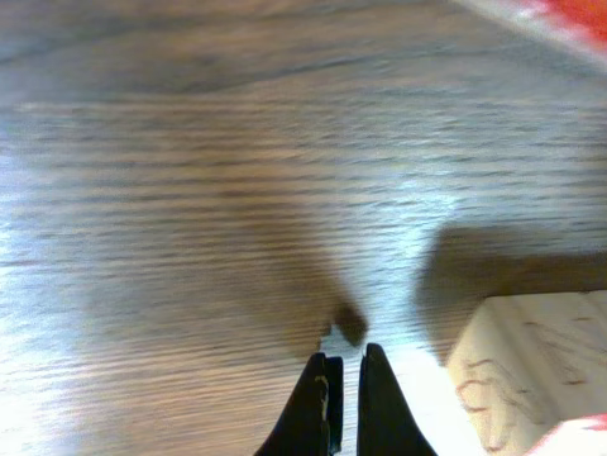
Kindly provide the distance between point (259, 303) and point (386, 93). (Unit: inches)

1.9

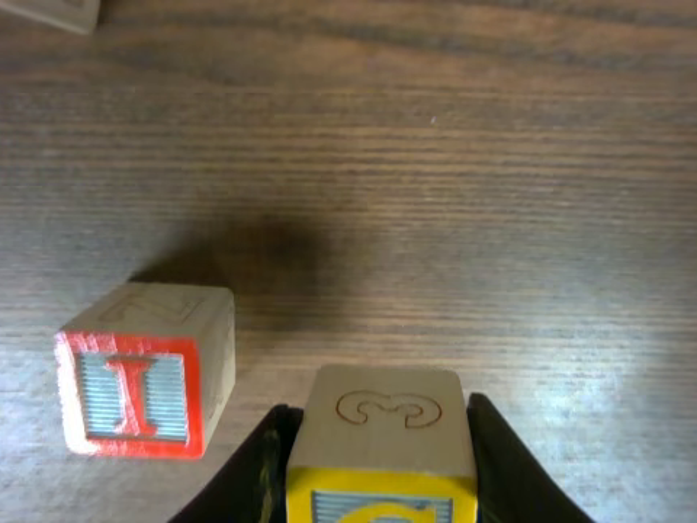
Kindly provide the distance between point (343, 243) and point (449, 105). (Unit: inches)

1.7

